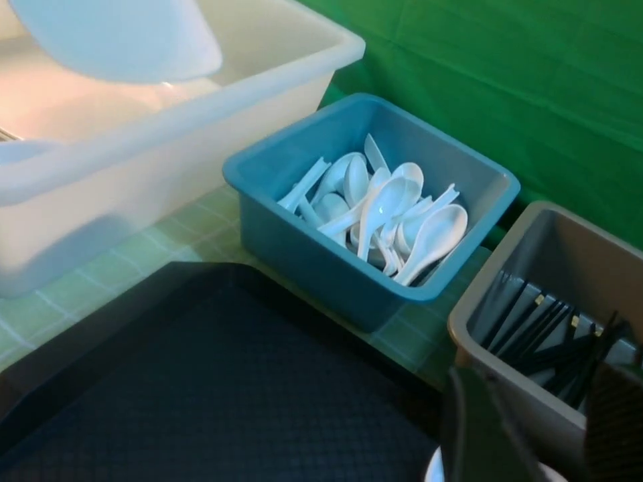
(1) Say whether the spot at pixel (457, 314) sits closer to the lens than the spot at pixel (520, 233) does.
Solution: Yes
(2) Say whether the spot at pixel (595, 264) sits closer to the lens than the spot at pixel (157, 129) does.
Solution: No
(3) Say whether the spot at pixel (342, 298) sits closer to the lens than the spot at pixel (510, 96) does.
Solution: Yes
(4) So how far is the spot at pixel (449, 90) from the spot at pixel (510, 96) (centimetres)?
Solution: About 7.2 cm
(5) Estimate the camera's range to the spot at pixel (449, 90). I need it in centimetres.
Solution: About 71.7 cm
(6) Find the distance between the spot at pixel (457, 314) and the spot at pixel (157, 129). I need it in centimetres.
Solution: About 28.1 cm
